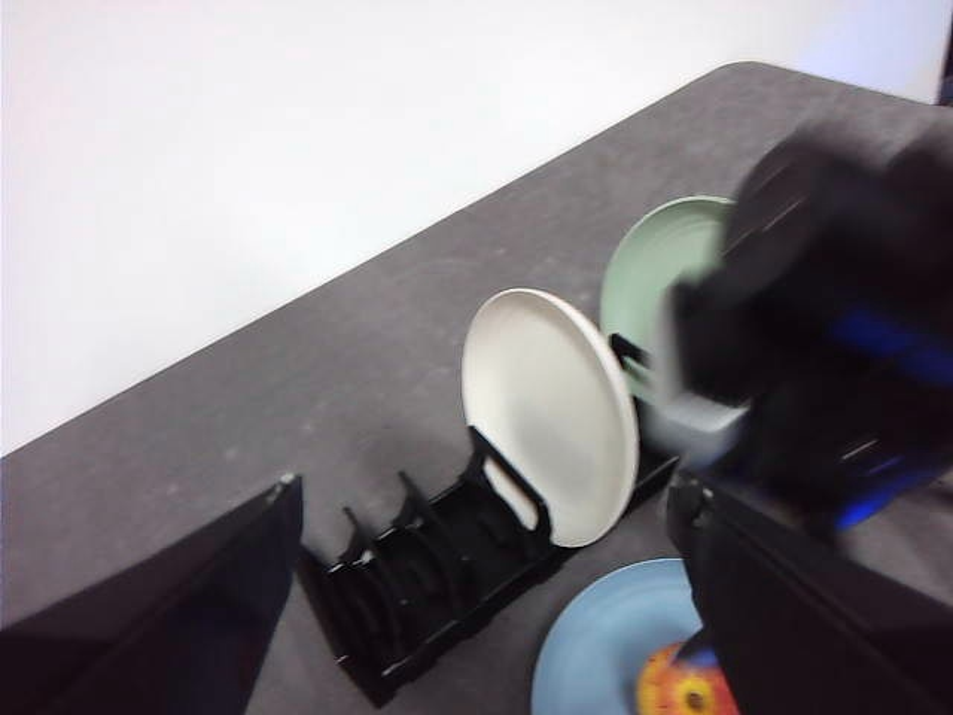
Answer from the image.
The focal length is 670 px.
Determine the left-right offset of the blue plate at column 636, row 609 from the fingertips. I need it in cm.

Estimate: 11 cm right.

tcp to the blue plate at column 636, row 609 along the approach axis, how far
I need it in cm.

28 cm.

What vertical correction in the tool frame aligns the tool tip with the blue plate at column 636, row 609? I need it in cm.

Go 27 cm down.

